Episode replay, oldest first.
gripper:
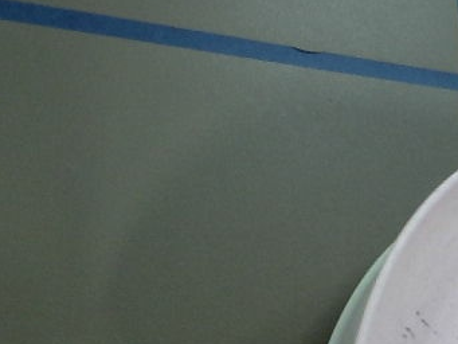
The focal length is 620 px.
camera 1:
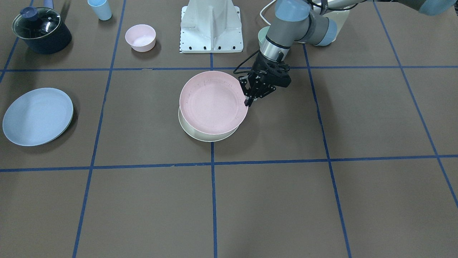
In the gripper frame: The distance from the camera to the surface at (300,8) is 30.1 cm.
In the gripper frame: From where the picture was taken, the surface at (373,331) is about 19.1 cm away.
